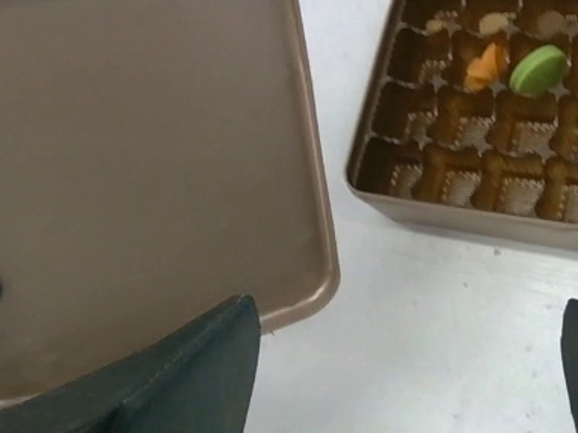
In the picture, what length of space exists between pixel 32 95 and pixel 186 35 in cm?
5.8

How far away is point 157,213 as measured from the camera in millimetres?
293

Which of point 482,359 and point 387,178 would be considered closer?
point 482,359

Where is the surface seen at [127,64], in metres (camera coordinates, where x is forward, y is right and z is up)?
(0.259, -0.058, 0.056)

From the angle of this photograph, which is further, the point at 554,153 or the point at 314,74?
the point at 314,74

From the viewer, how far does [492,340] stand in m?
0.42

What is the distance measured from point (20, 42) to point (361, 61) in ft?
1.12

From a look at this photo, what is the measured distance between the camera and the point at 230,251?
1.023ft

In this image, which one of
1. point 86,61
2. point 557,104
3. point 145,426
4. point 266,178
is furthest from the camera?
point 557,104

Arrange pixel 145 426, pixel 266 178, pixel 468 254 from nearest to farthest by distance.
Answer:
pixel 145 426
pixel 266 178
pixel 468 254

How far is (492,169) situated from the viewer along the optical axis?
0.43 m

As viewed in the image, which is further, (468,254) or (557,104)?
(468,254)

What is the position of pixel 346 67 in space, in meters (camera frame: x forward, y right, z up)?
(0.553, 0.049, 0.125)

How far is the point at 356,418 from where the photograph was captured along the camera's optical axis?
0.46 meters

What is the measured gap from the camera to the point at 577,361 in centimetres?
12.3

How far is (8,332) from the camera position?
1.000 ft

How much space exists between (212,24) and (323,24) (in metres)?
0.34

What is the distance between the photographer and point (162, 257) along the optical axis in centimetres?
30.4

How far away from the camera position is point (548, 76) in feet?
1.35

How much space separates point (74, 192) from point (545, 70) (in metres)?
0.30

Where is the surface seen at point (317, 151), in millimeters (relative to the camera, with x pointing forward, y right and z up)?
(299, 14, 29)

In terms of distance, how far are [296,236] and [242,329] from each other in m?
0.18

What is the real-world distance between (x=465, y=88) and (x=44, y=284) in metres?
0.29
